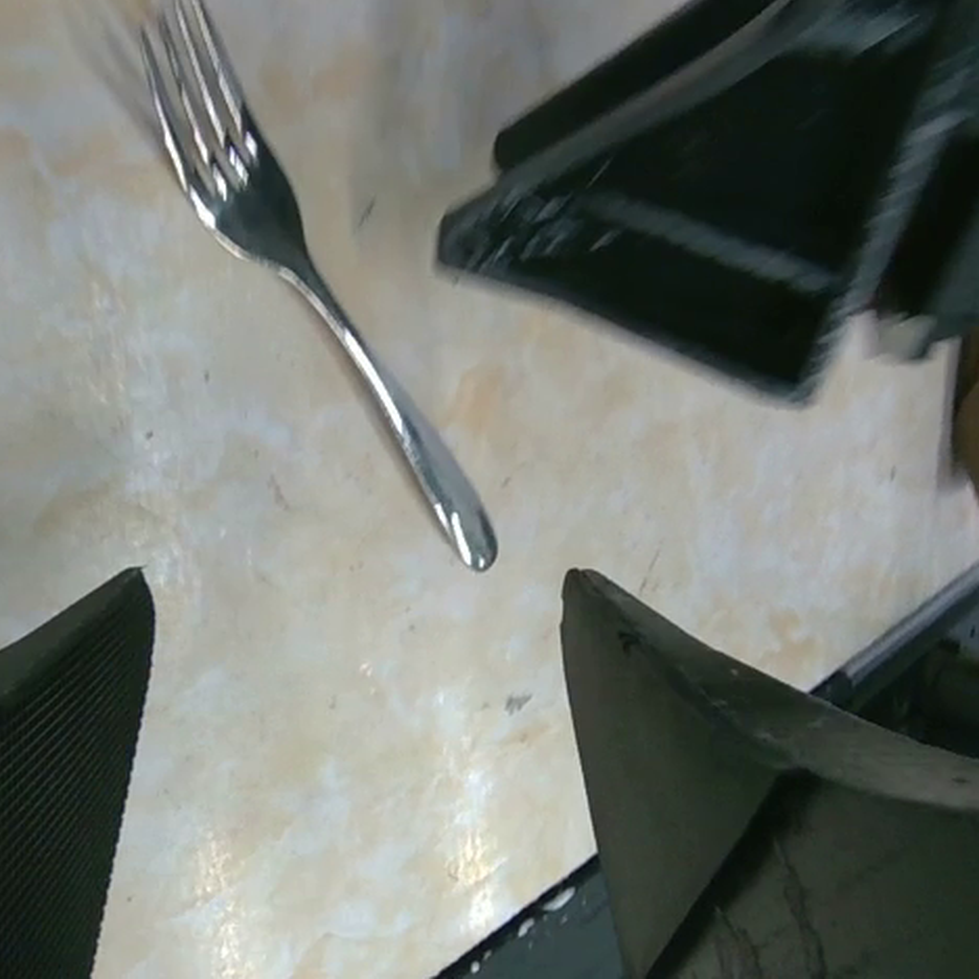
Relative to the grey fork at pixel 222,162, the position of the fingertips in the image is lower.
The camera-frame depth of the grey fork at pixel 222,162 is 8 inches.
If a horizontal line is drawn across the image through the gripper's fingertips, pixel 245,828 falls below it.
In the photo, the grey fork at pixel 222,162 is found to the left of the gripper.
